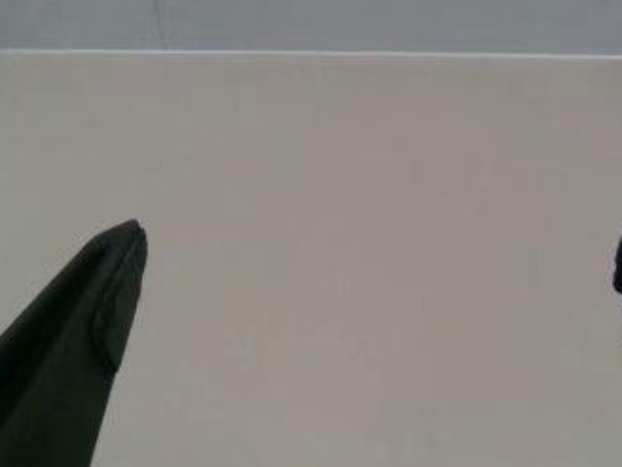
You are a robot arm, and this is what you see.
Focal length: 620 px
distance from camera to the pale counter near (365, 162) ... 54.5cm.
range to the spot at pixel (61, 2) ... 77.0cm.
farther target (the spot at pixel (535, 57), the spot at pixel (55, 253)) ... The spot at pixel (535, 57).
camera-to-spot at pixel (103, 202) distance ... 51.1cm.
camera-nearest of the spot at pixel (255, 198) and the spot at pixel (272, 403) ... The spot at pixel (272, 403).
the spot at pixel (516, 393) depth value ... 36.4cm.
real distance the spot at pixel (272, 403) to the pale counter near (365, 162) ... 25.2cm.
